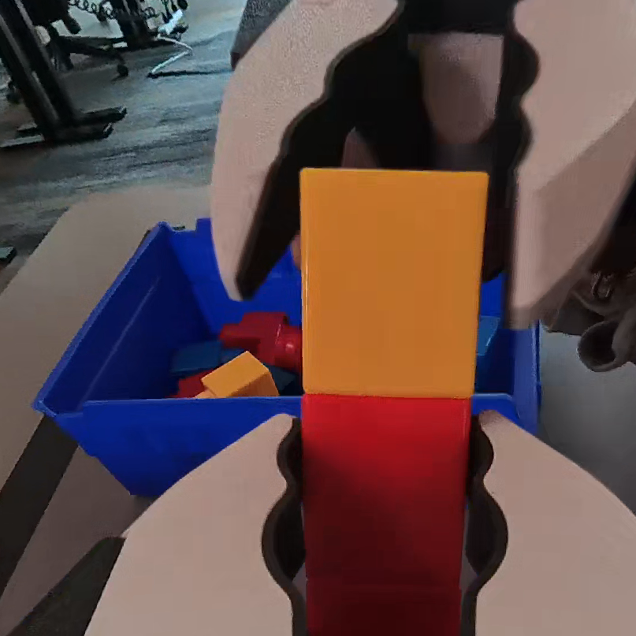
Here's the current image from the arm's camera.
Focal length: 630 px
(1) Depth reading at the surface at column 117, row 95? Measure in millimetres.
Solution: 3761 millimetres
(2) How far does the surface at column 252, row 52 lie from the point of view of this shot? Measure in millimetres.
Solution: 157 millimetres
(3) For this image, is the surface at column 578, row 126 less than 50 millimetres away from the camera?
Solution: no
(4) From the camera, how far is the surface at column 578, row 369? Measure in millimetres.
Solution: 450 millimetres
(5) How much deeper does the surface at column 216, row 46 sit in the image than the surface at column 175, row 550? Measure in millimetres.
Solution: 3978 millimetres
